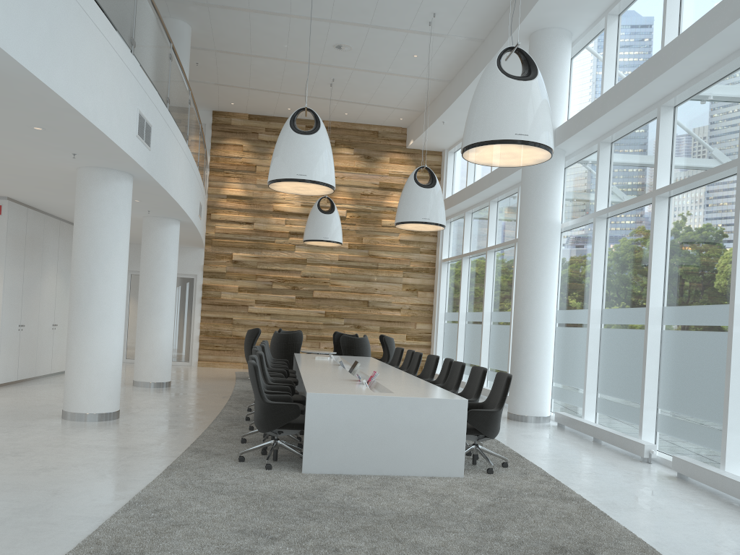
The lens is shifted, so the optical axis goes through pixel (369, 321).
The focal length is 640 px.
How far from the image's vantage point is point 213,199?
1677cm

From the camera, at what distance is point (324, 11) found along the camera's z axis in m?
11.0

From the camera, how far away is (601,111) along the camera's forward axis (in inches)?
332

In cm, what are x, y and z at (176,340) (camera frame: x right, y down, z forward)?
(-507, 49, 1681)

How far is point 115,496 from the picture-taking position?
4.76 meters

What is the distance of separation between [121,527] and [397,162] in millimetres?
14497

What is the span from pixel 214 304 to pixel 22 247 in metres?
6.18

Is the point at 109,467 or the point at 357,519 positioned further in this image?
the point at 109,467

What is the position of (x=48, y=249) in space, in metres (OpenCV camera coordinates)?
(-6.03, -1.35, 12.01)

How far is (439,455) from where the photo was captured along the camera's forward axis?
5.94 metres

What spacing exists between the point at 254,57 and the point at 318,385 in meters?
9.21

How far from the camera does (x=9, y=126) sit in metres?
6.23

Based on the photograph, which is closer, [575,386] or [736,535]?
[736,535]

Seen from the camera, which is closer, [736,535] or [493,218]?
[736,535]

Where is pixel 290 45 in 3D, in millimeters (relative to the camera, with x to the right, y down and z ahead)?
(-1542, -5377, 12484)

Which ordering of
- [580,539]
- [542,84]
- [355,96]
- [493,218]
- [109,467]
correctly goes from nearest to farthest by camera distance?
[580,539]
[109,467]
[542,84]
[493,218]
[355,96]

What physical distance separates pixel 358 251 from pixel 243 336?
3.79m

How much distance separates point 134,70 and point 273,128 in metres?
10.0

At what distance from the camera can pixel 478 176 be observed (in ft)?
50.2

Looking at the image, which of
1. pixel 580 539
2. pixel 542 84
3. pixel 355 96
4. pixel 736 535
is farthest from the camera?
pixel 355 96

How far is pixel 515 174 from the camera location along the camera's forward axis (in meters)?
11.8

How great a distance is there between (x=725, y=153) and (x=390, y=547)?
547 cm

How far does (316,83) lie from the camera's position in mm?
14388
